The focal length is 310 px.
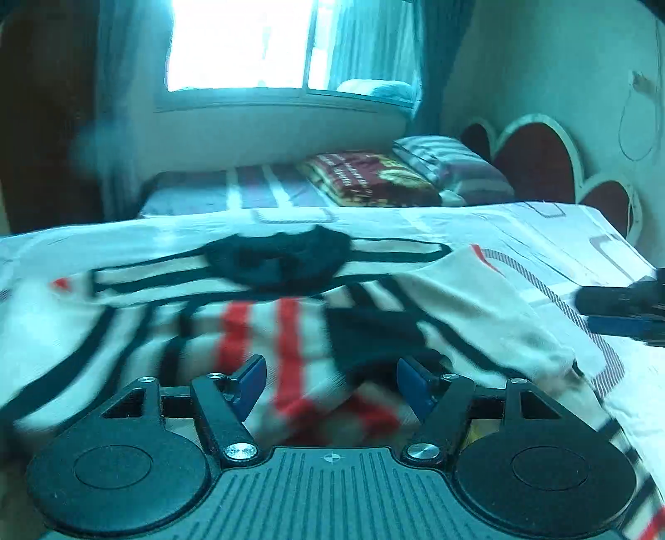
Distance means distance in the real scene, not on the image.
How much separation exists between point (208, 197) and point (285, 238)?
3.386 ft

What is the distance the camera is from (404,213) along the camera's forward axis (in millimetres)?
463

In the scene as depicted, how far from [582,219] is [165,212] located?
131.6 cm

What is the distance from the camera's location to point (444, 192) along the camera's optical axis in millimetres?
1395

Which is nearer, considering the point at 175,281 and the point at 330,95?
the point at 175,281

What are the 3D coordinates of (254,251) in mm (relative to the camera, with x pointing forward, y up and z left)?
(316, 38, 86)

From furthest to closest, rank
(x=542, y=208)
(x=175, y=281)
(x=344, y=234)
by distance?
(x=542, y=208) → (x=344, y=234) → (x=175, y=281)

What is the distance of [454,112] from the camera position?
1816 millimetres

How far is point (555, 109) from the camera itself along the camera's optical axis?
3.946 ft

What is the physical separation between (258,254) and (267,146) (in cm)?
157.6

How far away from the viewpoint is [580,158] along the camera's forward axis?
1145 mm

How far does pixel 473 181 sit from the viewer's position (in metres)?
1.373

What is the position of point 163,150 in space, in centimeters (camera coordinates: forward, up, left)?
(138.5, 75.1, 94.4)

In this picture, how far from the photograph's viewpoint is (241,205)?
1.145 meters

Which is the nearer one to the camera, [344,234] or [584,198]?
[344,234]

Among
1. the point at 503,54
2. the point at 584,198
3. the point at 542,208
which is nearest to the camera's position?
the point at 542,208

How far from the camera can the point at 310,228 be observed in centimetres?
37.2

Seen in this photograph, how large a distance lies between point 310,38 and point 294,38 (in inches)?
4.48

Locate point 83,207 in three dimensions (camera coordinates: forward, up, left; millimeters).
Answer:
(1253, 446, 1396)

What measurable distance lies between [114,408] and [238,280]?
0.216m

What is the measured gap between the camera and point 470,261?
1.101 feet

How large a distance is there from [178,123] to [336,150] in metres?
0.967

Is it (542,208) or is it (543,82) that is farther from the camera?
(543,82)
